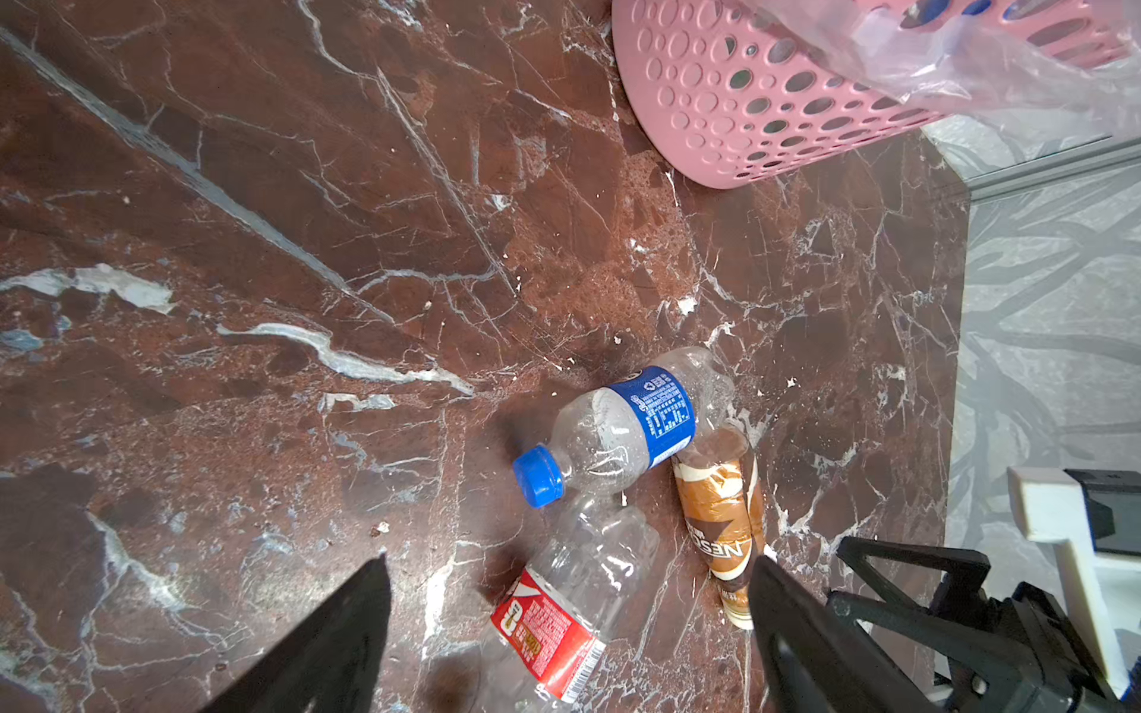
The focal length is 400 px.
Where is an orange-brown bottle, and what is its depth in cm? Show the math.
Location: (715, 466)
Edge pixels: (690, 537), (761, 521)
Apparent size = sqrt((761 - 690)^2 + (537 - 521)^2) = 73 px
Physical size ≈ 5.1 cm
Distance from the camera = focal length * physical size / apparent size = 400 * 5.1 / 73 = 27.9 cm
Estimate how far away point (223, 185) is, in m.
0.192
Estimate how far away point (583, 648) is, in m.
0.211
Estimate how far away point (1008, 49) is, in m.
0.155
